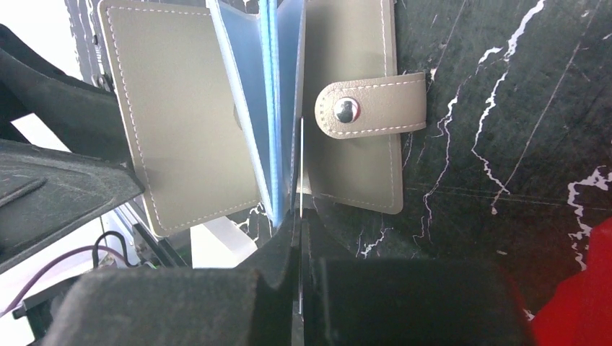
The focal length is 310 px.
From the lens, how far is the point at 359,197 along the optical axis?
0.166 meters

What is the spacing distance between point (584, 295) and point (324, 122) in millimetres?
101

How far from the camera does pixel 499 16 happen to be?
0.338 feet

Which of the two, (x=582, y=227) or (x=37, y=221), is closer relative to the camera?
(x=582, y=227)

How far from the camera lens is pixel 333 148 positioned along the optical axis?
0.167 m

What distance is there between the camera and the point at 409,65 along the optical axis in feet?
0.420

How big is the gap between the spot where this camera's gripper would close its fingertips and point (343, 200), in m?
0.034

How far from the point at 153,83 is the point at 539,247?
171mm

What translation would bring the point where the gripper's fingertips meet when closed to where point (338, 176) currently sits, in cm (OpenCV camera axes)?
(1.9, -1.9, 2.2)

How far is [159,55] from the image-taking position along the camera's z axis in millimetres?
139

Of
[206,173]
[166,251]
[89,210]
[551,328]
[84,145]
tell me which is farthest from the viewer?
[166,251]

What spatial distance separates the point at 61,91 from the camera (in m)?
0.181

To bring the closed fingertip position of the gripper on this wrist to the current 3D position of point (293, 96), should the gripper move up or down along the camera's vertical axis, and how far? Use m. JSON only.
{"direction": "up", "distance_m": 0.051}

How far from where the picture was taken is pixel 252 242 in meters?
0.253

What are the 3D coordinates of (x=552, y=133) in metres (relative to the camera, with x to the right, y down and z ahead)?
(0.081, -0.014, 0.102)

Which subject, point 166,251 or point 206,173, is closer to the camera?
point 206,173

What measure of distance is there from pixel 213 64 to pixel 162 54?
0.023 m

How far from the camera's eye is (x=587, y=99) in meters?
0.094

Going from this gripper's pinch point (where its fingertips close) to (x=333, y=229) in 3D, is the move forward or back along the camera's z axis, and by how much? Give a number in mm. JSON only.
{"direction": "forward", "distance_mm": 38}

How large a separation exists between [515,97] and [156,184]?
0.149 meters

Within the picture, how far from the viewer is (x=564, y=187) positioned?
10.4cm

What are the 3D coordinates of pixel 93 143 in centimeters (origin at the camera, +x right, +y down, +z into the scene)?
(-13.5, -2.1, 19.7)

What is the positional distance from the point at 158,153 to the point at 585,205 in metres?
0.167

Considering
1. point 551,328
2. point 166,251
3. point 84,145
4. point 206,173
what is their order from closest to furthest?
point 551,328 < point 206,173 < point 84,145 < point 166,251

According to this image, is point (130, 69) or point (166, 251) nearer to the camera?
point (130, 69)

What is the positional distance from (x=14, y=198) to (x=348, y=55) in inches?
5.99

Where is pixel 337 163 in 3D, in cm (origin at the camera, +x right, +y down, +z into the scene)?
(1.7, -0.7, 16.9)
